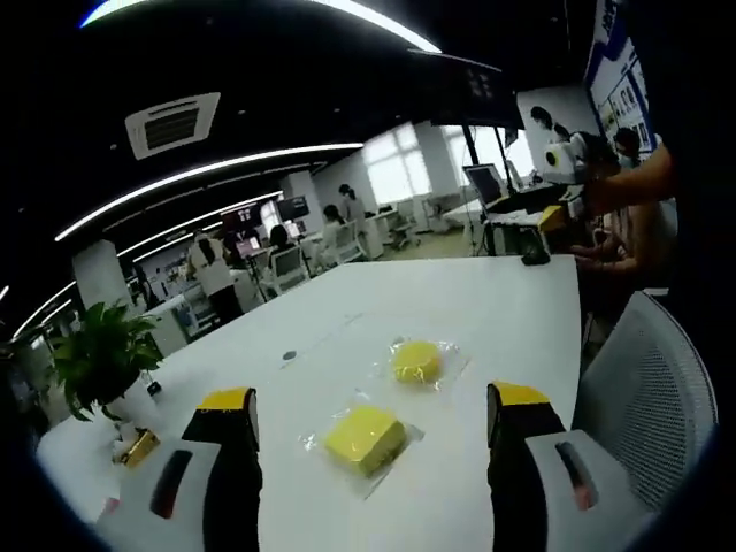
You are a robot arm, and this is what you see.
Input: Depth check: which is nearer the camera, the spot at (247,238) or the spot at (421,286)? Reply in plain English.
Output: Should be the spot at (421,286).
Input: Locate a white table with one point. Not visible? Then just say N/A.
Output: (483,309)
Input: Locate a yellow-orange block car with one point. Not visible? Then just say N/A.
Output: N/A
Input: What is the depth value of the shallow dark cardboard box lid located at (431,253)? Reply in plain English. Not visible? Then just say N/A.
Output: N/A
